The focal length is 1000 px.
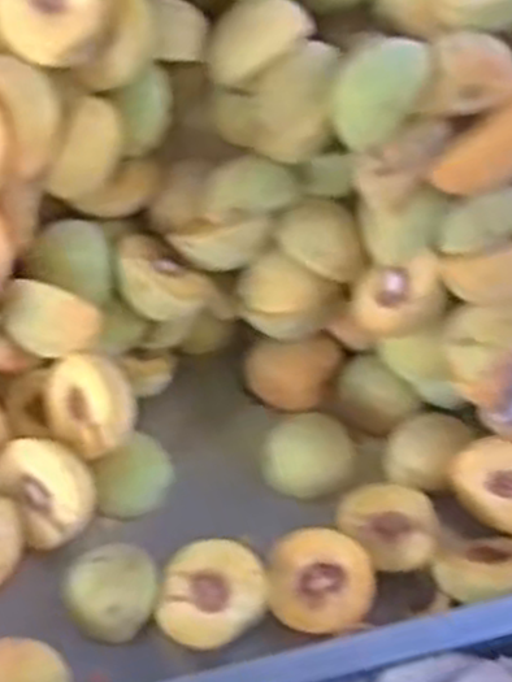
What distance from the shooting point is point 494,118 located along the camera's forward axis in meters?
0.643

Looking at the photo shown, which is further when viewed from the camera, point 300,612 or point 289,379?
point 289,379

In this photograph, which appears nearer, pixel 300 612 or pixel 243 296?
pixel 300 612

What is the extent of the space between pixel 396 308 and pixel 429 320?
2.4cm

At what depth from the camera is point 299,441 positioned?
69.9 cm

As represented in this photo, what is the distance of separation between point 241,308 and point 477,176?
17.4cm

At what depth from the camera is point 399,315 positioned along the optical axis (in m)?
0.665

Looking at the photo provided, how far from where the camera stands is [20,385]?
0.637 m

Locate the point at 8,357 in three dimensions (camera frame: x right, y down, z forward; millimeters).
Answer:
(-157, 11, 632)

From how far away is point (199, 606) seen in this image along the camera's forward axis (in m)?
0.589

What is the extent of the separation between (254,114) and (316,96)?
2.06 inches

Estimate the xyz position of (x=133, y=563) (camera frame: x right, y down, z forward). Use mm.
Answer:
(-78, 141, 621)

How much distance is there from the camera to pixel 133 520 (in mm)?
674

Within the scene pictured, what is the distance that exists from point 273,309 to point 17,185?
18.4cm

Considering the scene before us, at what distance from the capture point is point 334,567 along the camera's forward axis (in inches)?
23.58

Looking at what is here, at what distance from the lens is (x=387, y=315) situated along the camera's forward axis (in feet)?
2.195

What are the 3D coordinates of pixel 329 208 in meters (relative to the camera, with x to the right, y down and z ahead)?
(0.048, -0.087, 0.698)

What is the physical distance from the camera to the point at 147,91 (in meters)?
0.655

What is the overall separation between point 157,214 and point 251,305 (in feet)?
0.288

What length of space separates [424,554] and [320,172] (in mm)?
256
